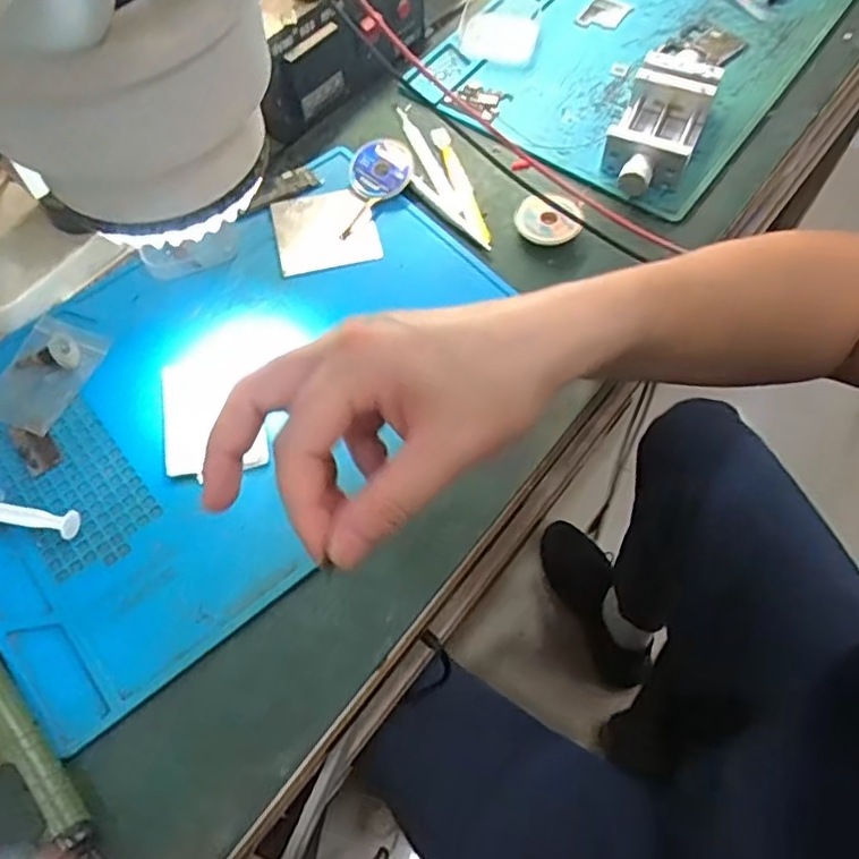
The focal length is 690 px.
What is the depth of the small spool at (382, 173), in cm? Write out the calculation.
Opposite edges: (350, 169), (413, 169)
True span ≈ 4.6 cm
Span in the image = 413 - 350 = 63 px
Depth = focal length · true span / span in the image = 690 · 4.6 / 63 = 50.4 cm
